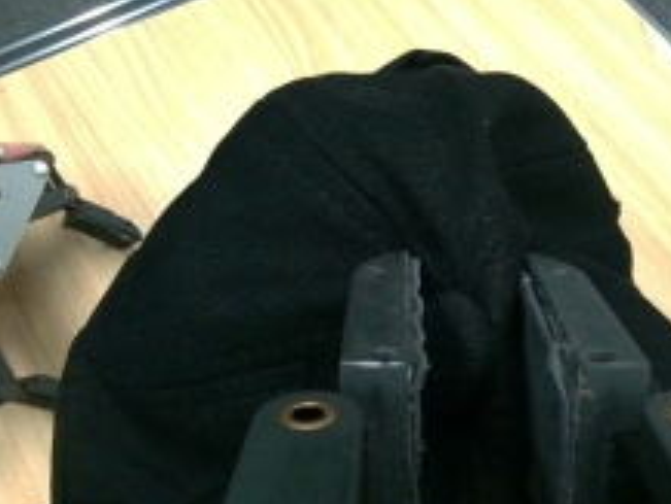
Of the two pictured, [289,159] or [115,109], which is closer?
[289,159]

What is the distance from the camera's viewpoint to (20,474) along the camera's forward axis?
1.194 feet

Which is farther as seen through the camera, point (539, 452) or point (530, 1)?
point (530, 1)

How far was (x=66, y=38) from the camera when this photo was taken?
1.32 metres

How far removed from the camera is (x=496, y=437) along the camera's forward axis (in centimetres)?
9.3

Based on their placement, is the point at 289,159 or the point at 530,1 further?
the point at 530,1

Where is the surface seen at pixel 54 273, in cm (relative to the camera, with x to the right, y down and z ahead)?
(-16.5, 1.3, 41.6)

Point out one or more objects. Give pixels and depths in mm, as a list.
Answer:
- cap (369, 205): 119 mm

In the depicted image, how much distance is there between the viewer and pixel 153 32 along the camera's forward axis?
502mm

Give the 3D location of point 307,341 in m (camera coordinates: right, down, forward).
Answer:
(-0.005, 0.015, 0.117)

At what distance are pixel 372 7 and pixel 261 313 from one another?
440 mm

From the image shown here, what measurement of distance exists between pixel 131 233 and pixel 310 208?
305 millimetres

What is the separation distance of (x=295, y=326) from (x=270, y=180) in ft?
0.10

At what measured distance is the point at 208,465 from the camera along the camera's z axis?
124mm

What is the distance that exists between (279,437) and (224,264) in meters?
0.06

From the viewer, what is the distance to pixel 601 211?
16.7cm

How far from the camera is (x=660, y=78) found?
47.3cm

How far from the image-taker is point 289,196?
0.13 m
